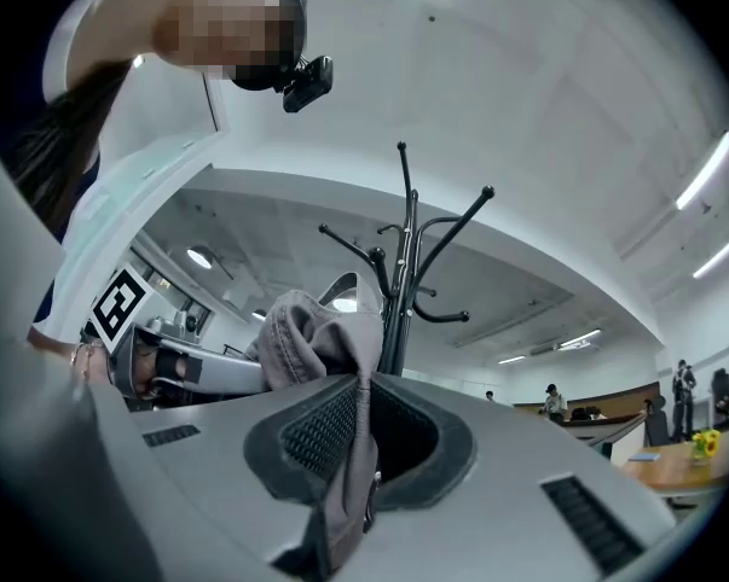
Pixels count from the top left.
Find the distance between pixel (446, 319) and the camera. Answer in a sentence.
Its depth is about 31.8 cm.
Checking: how far is pixel (212, 178) from my camera right now? Tell me briefly.
Somewhere near 101.5 cm.
camera to pixel (445, 228) distance pls
Tell me briefly.
103.4 cm, roughly.
I'd like the distance from the camera to the rack located at (405, 267). Answer in a sentence.
Its depth is about 33.9 cm.
Range to pixel (293, 238)? Answer in a sentence.
That's 323.4 cm.
Who is nearer to the camera, pixel (200, 256) or pixel (226, 359)? Tell me briefly.
Closer: pixel (226, 359)
